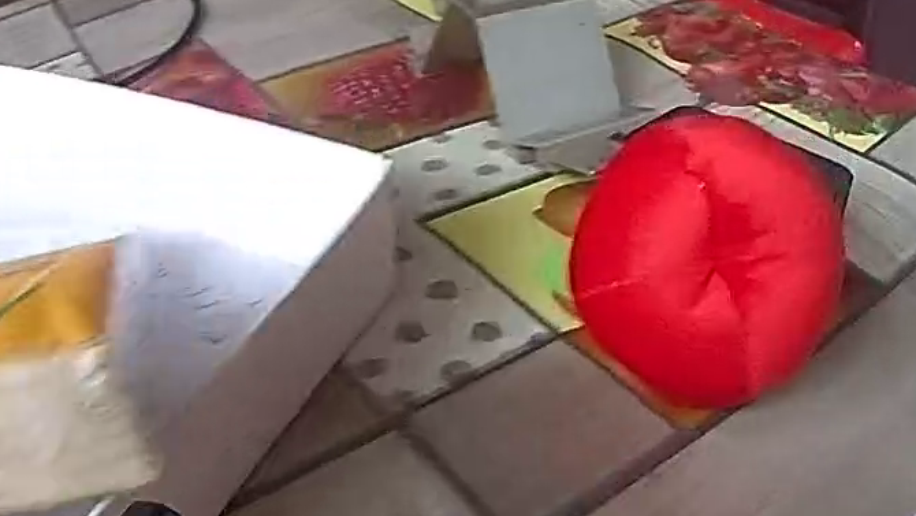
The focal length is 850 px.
- proximity winner the red plush located at <707, 236> vs the shallow white cardboard box located at <267, 229>: red plush
- true distance the shallow white cardboard box located at <267, 229> to the red plush located at <707, 236> (inches): 5
